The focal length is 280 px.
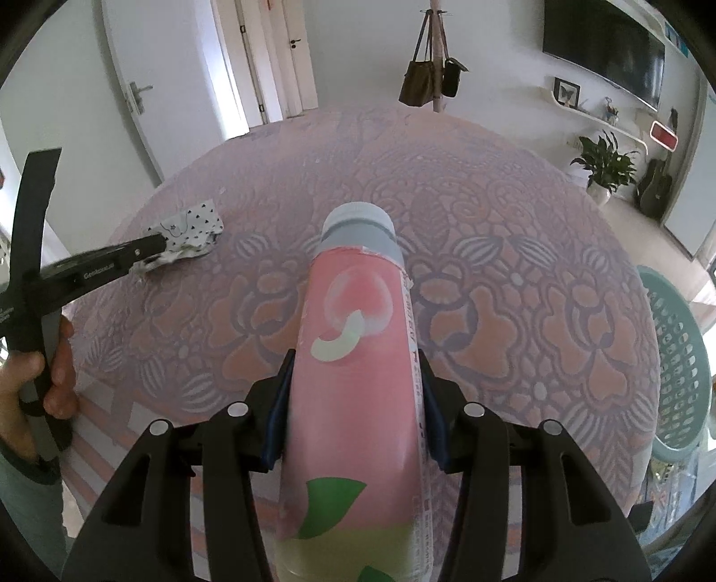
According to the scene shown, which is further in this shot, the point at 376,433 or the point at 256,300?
the point at 256,300

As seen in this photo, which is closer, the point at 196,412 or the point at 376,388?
the point at 376,388

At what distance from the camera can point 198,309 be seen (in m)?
0.157

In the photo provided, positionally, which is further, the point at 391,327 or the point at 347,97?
the point at 347,97

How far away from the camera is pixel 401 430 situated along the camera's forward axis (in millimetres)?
75

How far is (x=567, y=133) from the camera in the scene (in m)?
1.141

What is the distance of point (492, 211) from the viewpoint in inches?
6.94

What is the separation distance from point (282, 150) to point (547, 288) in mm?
292

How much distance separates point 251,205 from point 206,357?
137 mm

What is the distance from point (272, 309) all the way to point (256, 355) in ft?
0.094

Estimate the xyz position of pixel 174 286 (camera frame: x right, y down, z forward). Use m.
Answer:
(-0.136, -0.004, 0.173)

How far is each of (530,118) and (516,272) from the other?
1729mm

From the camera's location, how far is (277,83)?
2.250m

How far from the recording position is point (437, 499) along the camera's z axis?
0.278 ft

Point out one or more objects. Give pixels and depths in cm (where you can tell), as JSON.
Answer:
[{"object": "mint green slatted basket", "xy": [680, 358]}, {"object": "pink drink bottle", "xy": [358, 291], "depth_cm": 10.8}]

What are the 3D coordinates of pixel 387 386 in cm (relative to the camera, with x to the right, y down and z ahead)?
(1.0, 3.0, 8.4)

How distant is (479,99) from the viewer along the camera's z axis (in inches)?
46.48

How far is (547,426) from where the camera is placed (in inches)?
2.45
